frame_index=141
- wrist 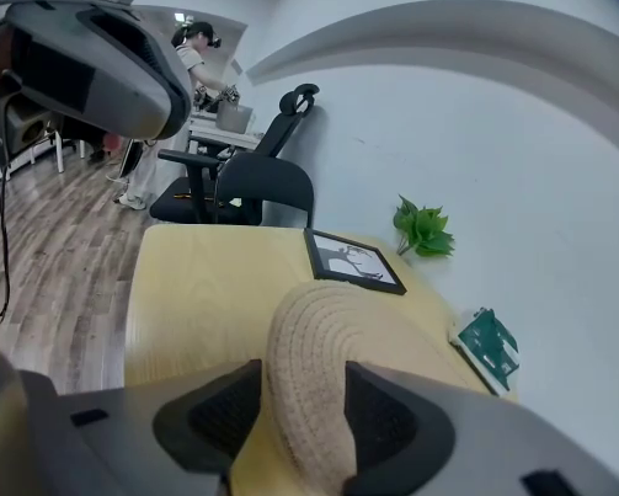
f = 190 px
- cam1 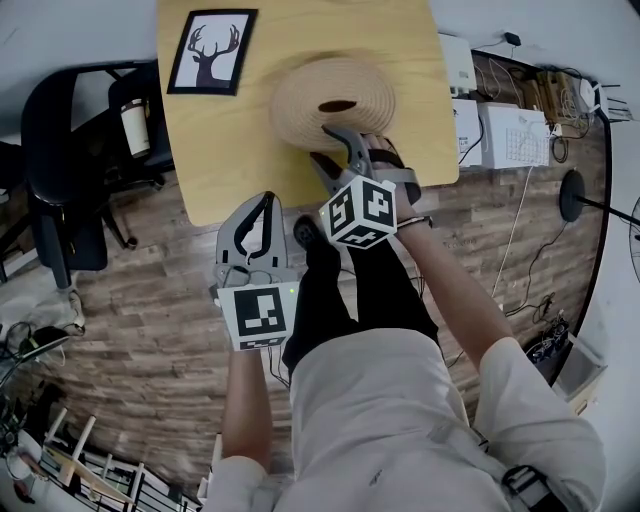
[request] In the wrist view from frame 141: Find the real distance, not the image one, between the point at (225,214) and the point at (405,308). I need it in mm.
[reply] 907 mm
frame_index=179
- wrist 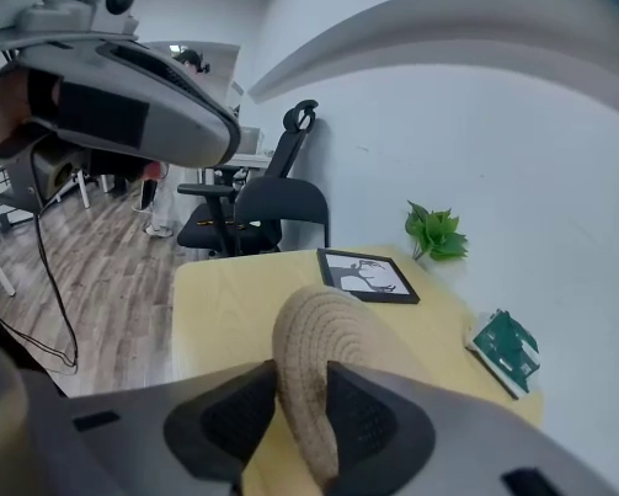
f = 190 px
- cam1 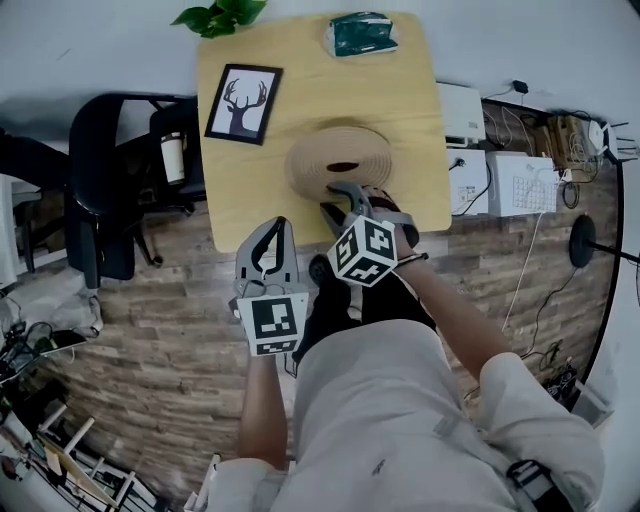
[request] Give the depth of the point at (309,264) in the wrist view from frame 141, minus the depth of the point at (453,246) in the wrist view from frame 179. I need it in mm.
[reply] -86 mm
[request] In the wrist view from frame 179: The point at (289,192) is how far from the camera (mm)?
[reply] 839 mm
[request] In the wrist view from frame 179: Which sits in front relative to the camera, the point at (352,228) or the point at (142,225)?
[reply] the point at (352,228)
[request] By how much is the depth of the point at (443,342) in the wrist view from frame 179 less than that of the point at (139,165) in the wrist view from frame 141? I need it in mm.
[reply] 957 mm
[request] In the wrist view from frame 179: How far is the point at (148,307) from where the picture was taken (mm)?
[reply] 918 mm
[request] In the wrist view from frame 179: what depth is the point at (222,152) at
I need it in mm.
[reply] 77 mm
